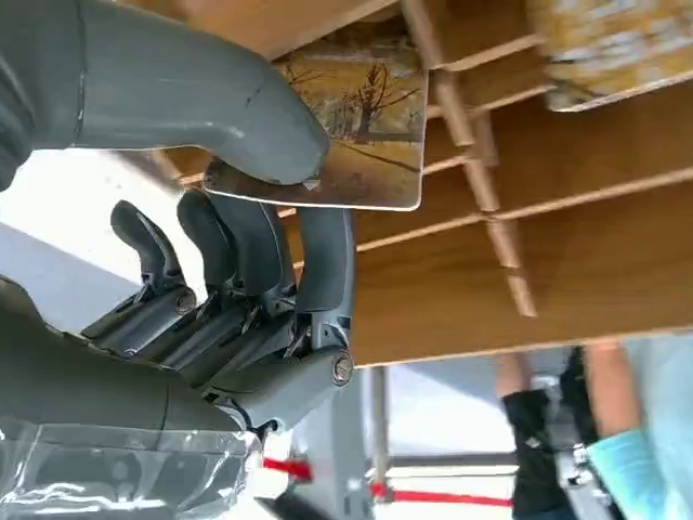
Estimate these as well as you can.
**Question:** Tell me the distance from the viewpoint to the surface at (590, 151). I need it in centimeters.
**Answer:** 16.3

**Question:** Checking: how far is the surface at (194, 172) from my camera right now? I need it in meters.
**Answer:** 0.180

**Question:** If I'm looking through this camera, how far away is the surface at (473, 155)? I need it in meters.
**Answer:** 0.151

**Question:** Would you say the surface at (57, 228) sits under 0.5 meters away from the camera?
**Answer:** yep

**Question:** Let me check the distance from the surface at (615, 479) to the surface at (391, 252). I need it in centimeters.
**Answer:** 80.9

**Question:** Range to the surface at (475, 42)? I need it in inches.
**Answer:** 5.3

